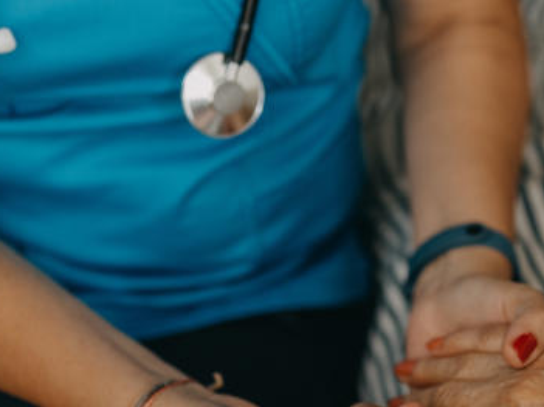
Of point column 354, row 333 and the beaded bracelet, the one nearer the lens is the beaded bracelet.
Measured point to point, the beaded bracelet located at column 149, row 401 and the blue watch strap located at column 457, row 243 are 21cm apart.
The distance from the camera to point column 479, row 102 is 98cm.
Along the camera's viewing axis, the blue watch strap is 94cm out.
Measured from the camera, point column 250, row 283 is 99cm away.
